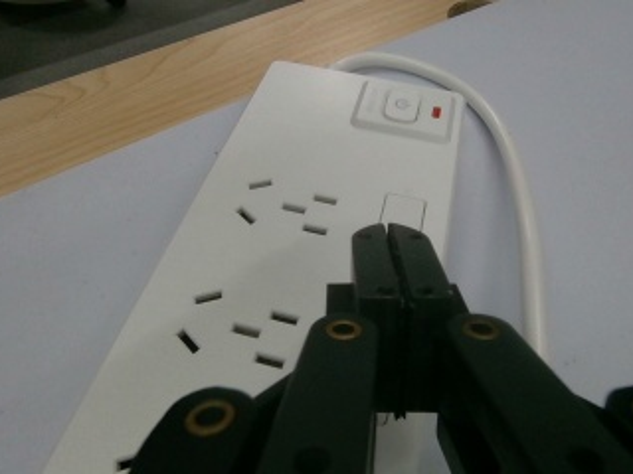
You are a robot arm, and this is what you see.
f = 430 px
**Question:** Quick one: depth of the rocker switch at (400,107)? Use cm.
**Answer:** 17 centimeters from the camera.

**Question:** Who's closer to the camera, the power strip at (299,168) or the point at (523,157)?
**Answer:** Pretty sure it's the power strip at (299,168).

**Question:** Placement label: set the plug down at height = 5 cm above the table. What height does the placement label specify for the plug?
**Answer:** The placement label specifies a height of 5 cm above the table.

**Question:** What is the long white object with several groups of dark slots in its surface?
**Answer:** A power strip

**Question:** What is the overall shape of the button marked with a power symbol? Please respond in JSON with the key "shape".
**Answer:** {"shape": "rounded square"}

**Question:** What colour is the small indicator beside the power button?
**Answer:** The small indicator beside the power button is red.

